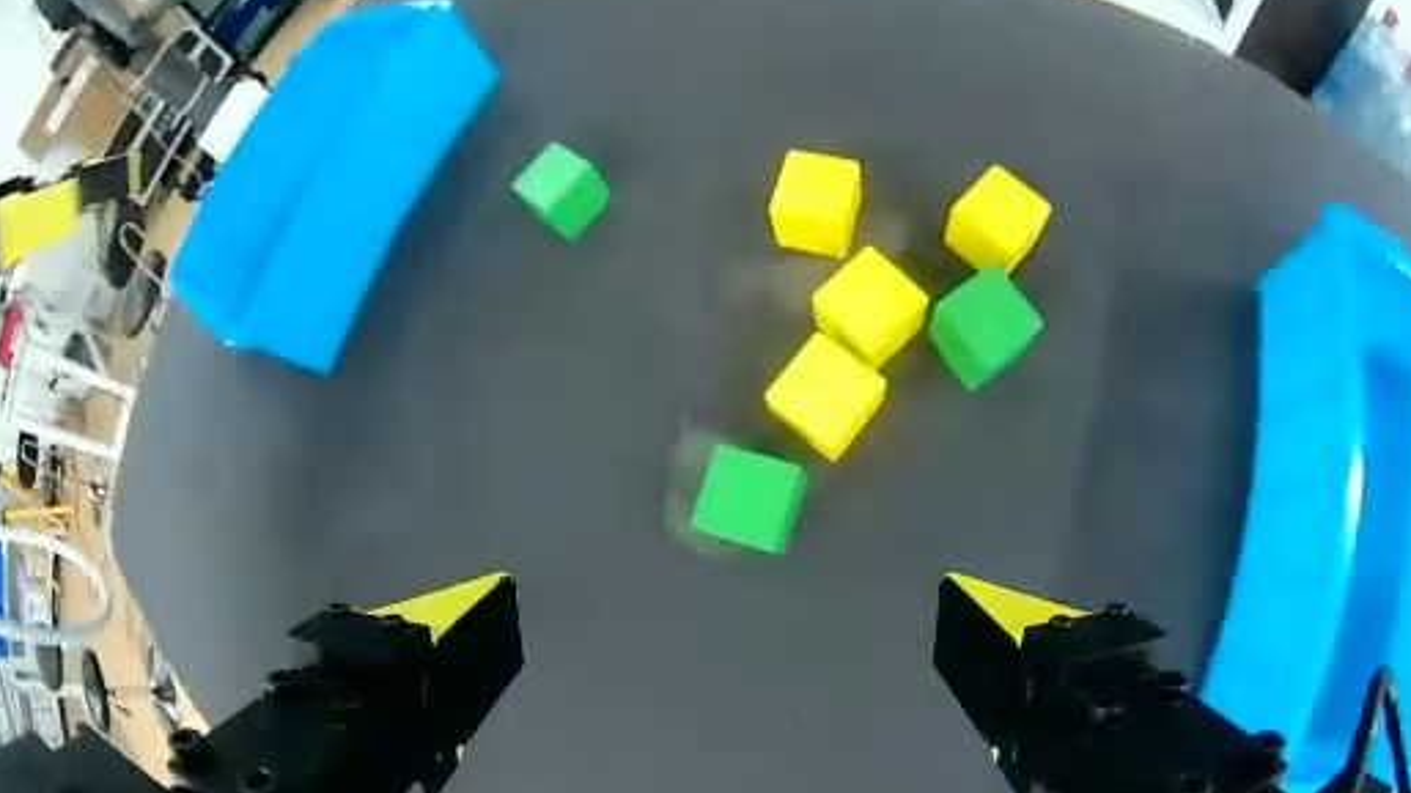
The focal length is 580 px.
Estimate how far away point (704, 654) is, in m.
0.201
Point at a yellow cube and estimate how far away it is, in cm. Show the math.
Location: (824, 393)
Edge pixels: (791, 365), (863, 424)
Apparent size = sqrt((863 - 791)**2 + (424 - 365)**2) = 93 px
True size ~ 3.1 cm
Depth = focal length * true size / apparent size = 580 * 3.1 / 93 = 19.3 cm
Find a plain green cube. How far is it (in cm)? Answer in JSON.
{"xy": [561, 187], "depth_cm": 23.8}
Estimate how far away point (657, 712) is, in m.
0.197
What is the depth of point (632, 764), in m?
0.192
